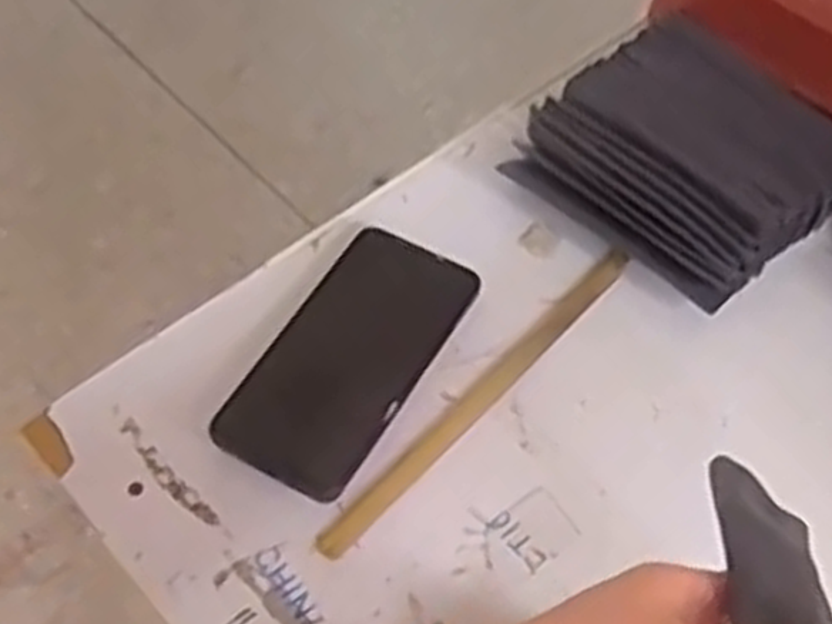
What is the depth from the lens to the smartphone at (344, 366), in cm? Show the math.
Edge pixels: (420, 247), (265, 476)
True size across the line of sight ≈ 14.9 cm
Size in the image = √((420 - 265)² + (476 - 247)²) = 277 px
Focal length ≈ 1140 px
Distance from the camera = focal length · true size / size in the image = 1140 · 14.9 / 277 = 61.3 cm
